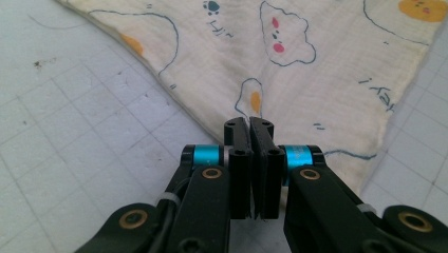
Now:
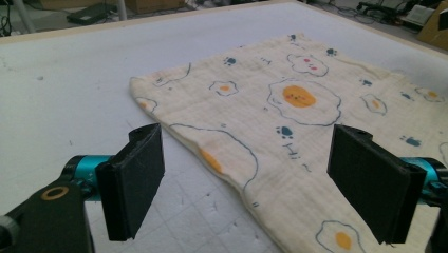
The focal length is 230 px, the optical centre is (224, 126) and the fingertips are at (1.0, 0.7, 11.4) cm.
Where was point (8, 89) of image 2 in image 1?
out of view
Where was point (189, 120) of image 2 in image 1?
[112, 5]
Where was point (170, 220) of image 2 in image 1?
[77, 100]
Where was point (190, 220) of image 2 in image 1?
[98, 97]
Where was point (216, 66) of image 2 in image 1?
out of view
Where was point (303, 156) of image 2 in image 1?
[228, 32]
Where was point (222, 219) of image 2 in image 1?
[132, 93]
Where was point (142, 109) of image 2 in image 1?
[57, 1]
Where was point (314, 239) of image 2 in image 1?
[233, 108]
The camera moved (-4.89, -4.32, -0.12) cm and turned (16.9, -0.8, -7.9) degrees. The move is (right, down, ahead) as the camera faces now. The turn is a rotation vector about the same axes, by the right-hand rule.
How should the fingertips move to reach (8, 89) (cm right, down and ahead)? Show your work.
Match in image 1: out of view, so can't triangulate
Depth by eye ≈ 20.7 cm
Right of the camera ≈ -19.6 cm
Down from the camera ≈ -3.4 cm
From the fingertips = (right, down, depth) - fingertips = (-19.6, -3.4, 20.7) - (1.0, 0.7, 11.4) = (-20.6, -4.1, 9.3) cm
If I closed now, would that point be between the fingertips? no
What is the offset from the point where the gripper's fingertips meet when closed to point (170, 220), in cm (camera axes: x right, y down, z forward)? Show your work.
Match in image 1: (77, 100)
Lens distortion: small
Corrected for the turn = (77, 100) rotated by (-16.9, 0.8, 7.9) degrees = (82, 148)
Shift in x = 82 - 170 = -88 px
Pixels from centre = 82 - 224 = -142 px
Depth = (focal length × move right - pixels from centre × move ahead) / shift = (230 × (-4.89) - (-142) × (-0.12)) / (-88) = (-1124.7 - 17.04) / (-88) = -1141.74 / (-88) = 13.0 cm
Right of the camera = (x - centre x) × depth / focal length = (170 - 224) × 13.0 / 230 = -3.1 cm
Down from the camera = (y - centre y) × depth / focal length = (220 - 126) × 13.0 / 230 = 5.3 cm
From the fingertips = (right, down, depth) - fingertips = (-3.1, 5.3, 13.0) - (1.0, 0.7, 11.4) = (-4.1, 4.6, 1.6) cm
If I closed now, would that point be between the fingertips? no
